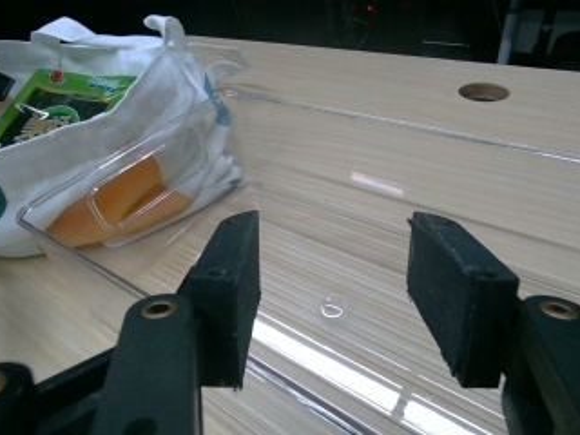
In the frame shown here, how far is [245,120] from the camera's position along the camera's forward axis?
0.41 metres

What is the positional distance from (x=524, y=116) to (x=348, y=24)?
162.6cm

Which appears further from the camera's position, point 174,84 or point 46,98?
point 46,98

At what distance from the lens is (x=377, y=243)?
0.25 m

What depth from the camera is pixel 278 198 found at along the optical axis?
0.30 m

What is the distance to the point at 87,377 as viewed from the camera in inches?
2.58

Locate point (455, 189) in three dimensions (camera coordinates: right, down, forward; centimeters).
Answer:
(12.2, -2.1, 28.5)

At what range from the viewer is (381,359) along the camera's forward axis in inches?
7.52

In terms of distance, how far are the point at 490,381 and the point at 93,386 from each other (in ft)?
0.24

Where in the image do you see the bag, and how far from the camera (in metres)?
(100, 127), 0.213 metres

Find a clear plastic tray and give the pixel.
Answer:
(463,218)

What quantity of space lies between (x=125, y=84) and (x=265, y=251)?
0.20 meters

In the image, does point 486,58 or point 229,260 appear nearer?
point 229,260

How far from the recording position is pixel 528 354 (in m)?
0.06

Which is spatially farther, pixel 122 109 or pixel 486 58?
pixel 486 58

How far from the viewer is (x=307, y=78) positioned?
1.585 ft

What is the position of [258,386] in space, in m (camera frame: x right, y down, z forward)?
(-0.015, 0.081, 0.189)

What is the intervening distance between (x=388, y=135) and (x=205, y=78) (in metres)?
0.17

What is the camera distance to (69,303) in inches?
9.72
